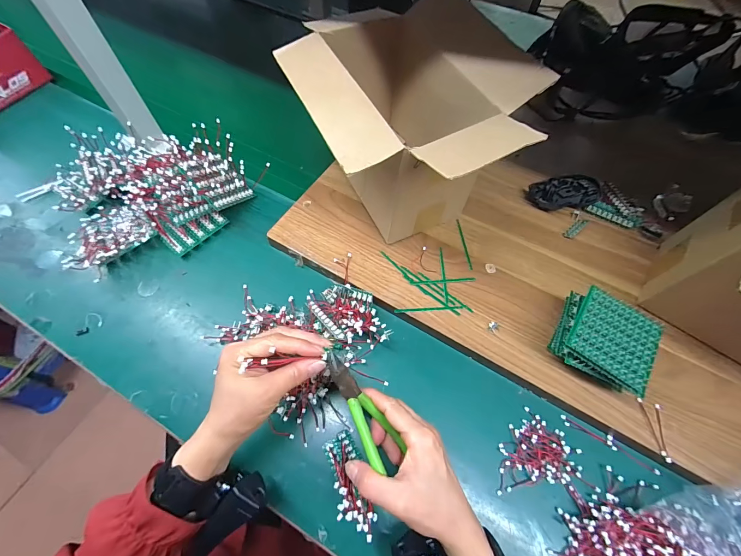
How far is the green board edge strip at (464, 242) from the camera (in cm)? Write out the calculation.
Opposite edges: (456, 219), (471, 270)
Physical size: about 7.6 cm
Size in pixels = sqrt((471 - 456)^2 + (270 - 219)^2) = 53 px
Focal length: about 320 px
Distance = focal length * physical size / size in pixels = 320 * 7.6 / 53 = 45.9 cm
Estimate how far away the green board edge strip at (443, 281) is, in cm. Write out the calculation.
Opposite edges: (410, 282), (475, 280)
Physical size: about 8.8 cm
Size in pixels = sqrt((475 - 410)^2 + (282 - 280)^2) = 65 px
Distance = focal length * physical size / size in pixels = 320 * 8.8 / 65 = 43.3 cm
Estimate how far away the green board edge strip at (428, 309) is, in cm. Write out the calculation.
Opposite edges: (394, 309), (462, 309)
Physical size: about 8.8 cm
Size in pixels = 462 - 394 = 68 px
Distance = focal length * physical size / size in pixels = 320 * 8.8 / 68 = 41.4 cm
